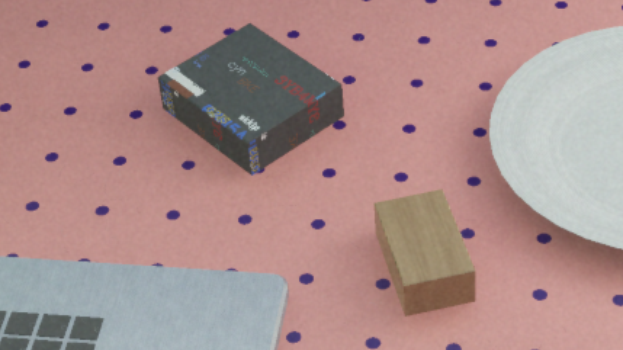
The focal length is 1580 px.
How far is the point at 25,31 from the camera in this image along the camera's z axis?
43.36 inches

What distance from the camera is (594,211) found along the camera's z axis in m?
0.92

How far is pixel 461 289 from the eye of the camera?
2.885ft

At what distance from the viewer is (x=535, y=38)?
3.466 ft

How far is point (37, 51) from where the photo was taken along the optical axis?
1.08 m

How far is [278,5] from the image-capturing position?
1103 millimetres
